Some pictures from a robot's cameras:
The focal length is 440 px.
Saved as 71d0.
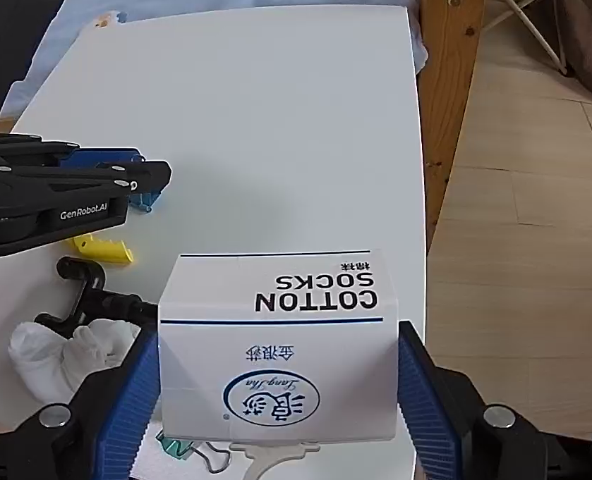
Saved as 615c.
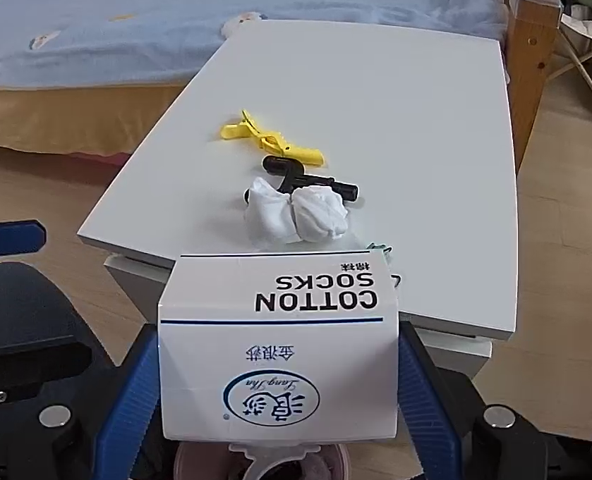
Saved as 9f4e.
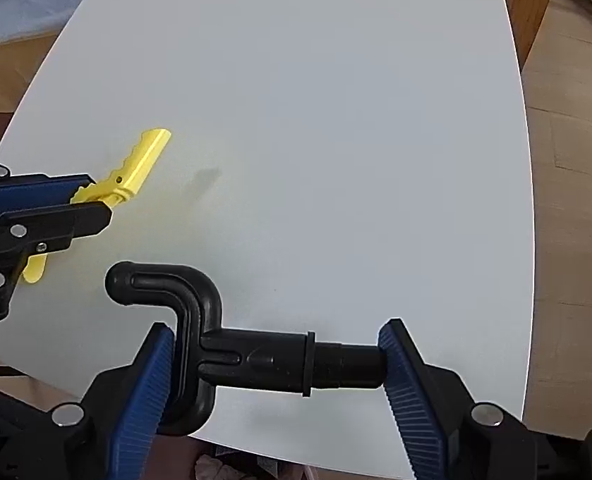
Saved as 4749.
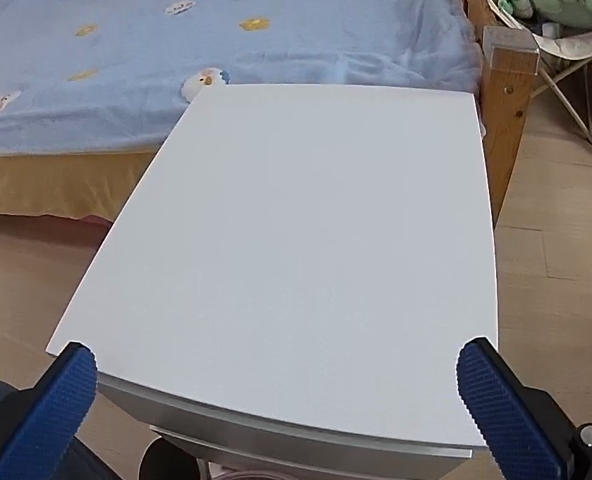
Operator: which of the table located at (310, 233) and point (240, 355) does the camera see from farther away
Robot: The table located at (310, 233)
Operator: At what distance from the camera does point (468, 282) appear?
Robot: ~31.0 cm
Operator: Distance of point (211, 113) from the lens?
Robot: ~49.5 cm
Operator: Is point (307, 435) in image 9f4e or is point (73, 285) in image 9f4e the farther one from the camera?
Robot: Point (73, 285) in image 9f4e
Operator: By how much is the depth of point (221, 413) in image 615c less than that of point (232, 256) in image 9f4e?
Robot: 9.7 cm
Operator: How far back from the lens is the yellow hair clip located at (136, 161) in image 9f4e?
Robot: ~18.6 cm
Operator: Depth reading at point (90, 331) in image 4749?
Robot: ~32.3 cm
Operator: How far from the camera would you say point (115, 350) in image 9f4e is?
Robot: ~19.7 cm
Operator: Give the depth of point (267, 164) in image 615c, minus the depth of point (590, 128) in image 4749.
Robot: -69.9 cm
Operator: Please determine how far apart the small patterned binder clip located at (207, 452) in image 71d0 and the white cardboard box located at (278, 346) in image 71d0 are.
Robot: ~10.5 cm
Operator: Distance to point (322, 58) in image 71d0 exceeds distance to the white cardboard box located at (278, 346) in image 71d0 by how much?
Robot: ~20.3 cm
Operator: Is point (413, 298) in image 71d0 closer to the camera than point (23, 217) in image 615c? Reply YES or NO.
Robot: YES
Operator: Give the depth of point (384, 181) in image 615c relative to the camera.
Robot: ~33.5 cm
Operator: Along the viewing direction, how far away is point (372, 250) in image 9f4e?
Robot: ~20.0 cm
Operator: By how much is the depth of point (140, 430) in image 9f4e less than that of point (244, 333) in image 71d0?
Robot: 2.6 cm
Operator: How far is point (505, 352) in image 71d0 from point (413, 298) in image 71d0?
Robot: ~54.3 cm
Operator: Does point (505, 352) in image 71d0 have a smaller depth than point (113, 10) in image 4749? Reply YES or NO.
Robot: YES
